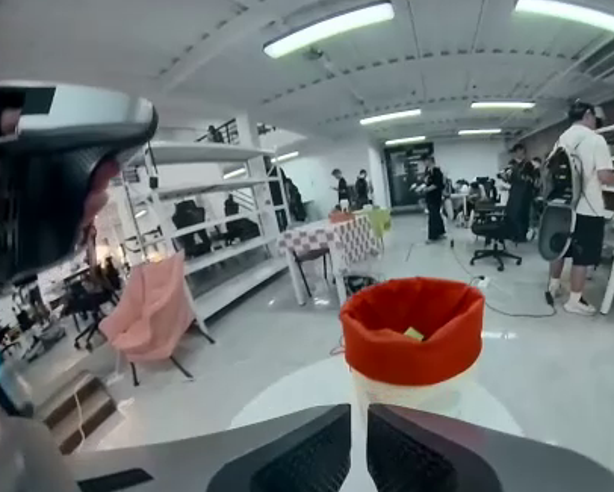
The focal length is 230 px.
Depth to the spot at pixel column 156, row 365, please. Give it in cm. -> 173.1 cm
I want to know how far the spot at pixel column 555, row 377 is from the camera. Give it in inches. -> 24.2 in
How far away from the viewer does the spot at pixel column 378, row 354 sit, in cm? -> 20.0 cm
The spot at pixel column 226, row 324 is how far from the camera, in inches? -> 88.0 in
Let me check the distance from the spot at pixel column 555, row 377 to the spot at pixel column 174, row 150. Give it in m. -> 3.414 m
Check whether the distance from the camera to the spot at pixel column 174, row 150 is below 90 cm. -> no
